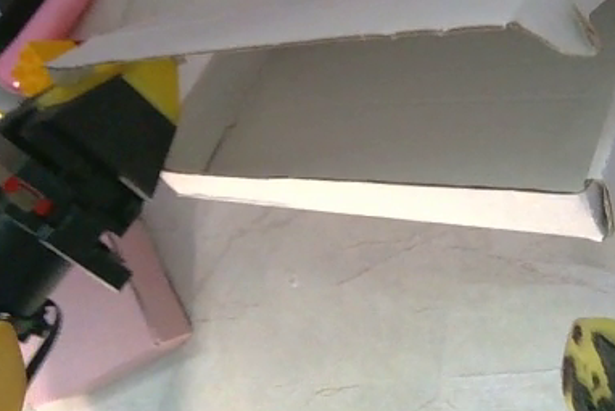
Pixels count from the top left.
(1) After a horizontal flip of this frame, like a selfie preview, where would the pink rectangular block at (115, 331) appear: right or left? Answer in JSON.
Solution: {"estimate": "right"}
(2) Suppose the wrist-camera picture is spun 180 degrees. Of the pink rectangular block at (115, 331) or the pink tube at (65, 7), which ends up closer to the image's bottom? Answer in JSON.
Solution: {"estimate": "the pink tube"}
